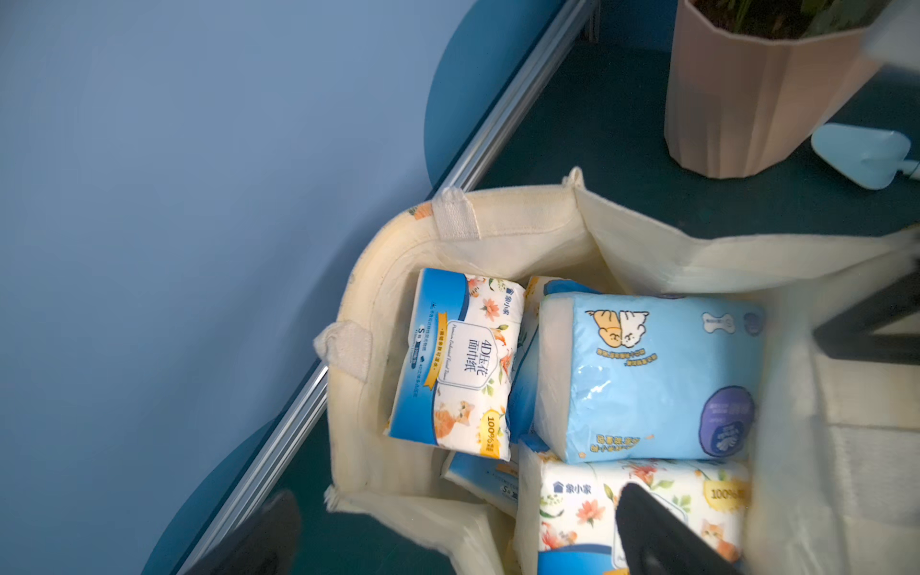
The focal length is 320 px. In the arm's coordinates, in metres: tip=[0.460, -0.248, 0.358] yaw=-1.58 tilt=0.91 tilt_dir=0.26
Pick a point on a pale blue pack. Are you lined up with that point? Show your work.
Pale blue pack: pixel (647, 378)
Where the gripper would land if lowered straight down: (524, 462)
Error right in the picture ≈ 0.083 m
Error up in the picture ≈ 0.046 m
Picture right, in the arm's axes = (cos(yaw), sin(yaw)) = (cos(-1.58), sin(-1.58)) = (-0.009, -1.000)
Picture up, in the arm's axes = (-sin(yaw), cos(yaw)) = (1.000, -0.009)
Move = error right * picture right + error up * picture up = 0.083 * (-0.009, -1.000) + 0.046 * (1.000, -0.009) = (0.045, -0.083) m
Goal = tip + move = (0.460, -0.248) + (0.045, -0.083) = (0.505, -0.331) m
Distance to move = sqrt(0.045^2 + (-0.083)^2) = 0.094 m
Lined up (within 0.02 m)? 0.094 >= 0.02, so no
